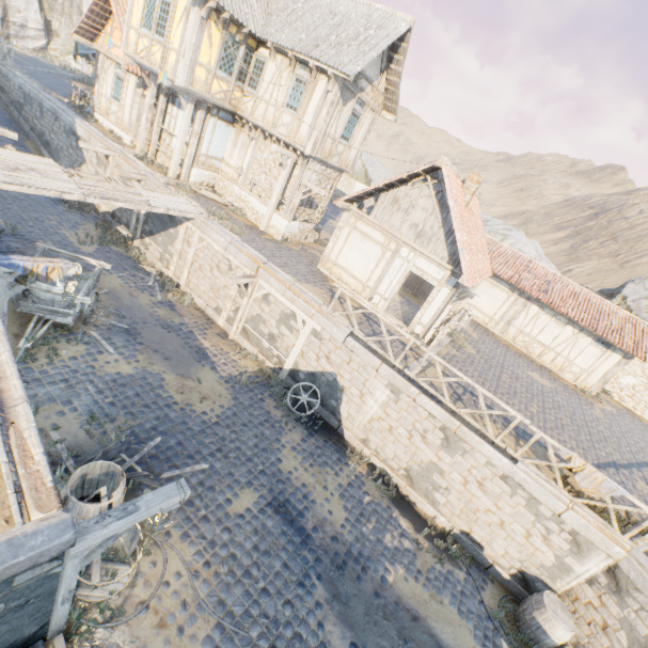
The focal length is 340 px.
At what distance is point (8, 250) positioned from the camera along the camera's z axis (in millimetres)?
12334

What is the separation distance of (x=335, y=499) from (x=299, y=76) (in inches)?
624

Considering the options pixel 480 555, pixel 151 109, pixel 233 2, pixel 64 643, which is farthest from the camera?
pixel 151 109

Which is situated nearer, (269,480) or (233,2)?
(269,480)

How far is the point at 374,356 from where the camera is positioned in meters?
10.9

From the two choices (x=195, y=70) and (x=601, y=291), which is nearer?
(x=195, y=70)

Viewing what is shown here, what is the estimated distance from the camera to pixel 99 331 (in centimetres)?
1110

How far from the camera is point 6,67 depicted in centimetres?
2006

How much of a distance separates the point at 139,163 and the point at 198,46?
222 inches

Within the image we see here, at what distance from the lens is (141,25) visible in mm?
13898

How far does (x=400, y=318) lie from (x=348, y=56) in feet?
34.2

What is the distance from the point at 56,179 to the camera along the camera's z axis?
1045cm

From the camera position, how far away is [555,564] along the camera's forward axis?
30.3 ft

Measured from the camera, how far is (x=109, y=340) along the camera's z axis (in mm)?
10978

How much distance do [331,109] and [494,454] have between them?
1389 centimetres

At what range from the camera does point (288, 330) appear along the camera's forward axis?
12.6m

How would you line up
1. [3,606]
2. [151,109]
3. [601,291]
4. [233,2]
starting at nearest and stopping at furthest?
[3,606] → [233,2] → [151,109] → [601,291]

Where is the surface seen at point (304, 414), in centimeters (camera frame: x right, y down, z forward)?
(-66, 319, 1192)

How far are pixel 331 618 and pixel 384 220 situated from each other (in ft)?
40.7

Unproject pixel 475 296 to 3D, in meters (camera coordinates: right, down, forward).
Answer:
(4.99, -0.90, 11.21)

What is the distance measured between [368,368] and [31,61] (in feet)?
112

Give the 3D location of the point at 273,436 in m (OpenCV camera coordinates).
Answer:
(-1.57, 3.55, 10.74)

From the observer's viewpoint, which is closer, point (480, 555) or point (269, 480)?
point (269, 480)
